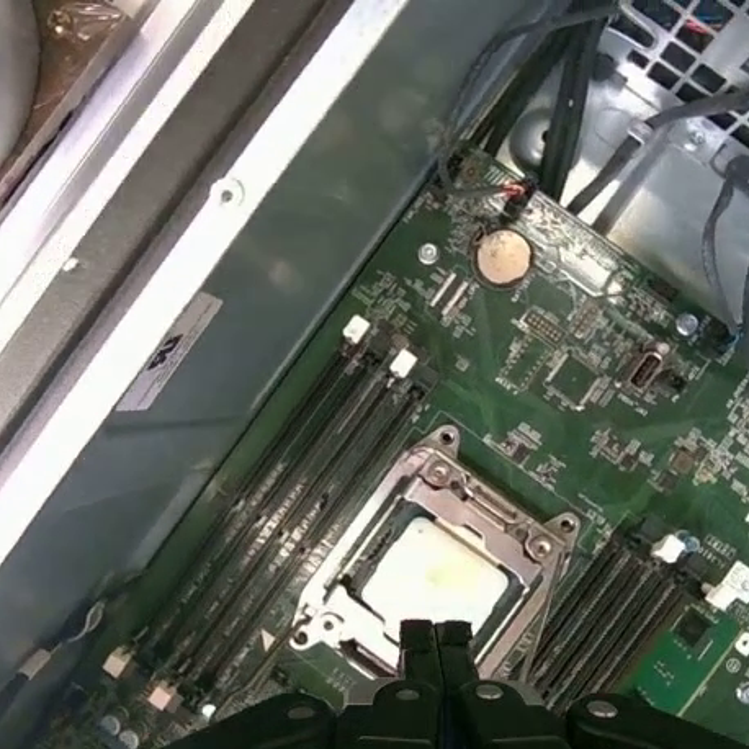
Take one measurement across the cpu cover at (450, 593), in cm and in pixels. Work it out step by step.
True size ≈ 8.4 cm
Edge pixels: (351, 521), (532, 653)
Size in pixels = √((532 - 351)² + (653 - 521)²) = 224 px
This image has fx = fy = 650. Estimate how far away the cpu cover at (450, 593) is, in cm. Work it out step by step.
Distance from the camera = focal length · true size / size in pixels = 650 · 8.4 / 224 = 24.4 cm
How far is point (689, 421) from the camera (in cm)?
24.3
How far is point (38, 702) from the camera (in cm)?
22.7
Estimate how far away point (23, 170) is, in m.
0.270
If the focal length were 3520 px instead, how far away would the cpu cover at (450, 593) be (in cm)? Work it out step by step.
Distance from the camera = focal length · true size / size in pixels = 3520 · 8.4 / 224 = 132.0 cm
